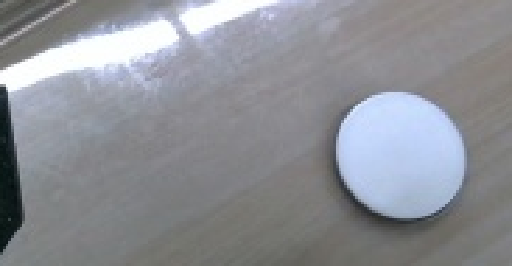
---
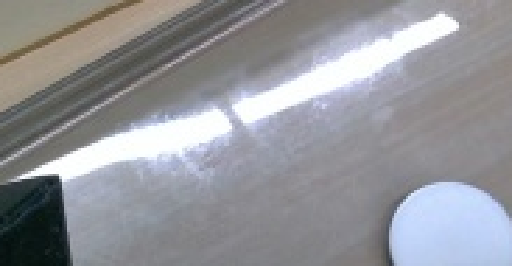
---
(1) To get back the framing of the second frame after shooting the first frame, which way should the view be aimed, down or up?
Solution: up
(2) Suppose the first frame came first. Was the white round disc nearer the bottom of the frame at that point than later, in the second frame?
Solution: no
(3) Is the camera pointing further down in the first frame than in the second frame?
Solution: yes
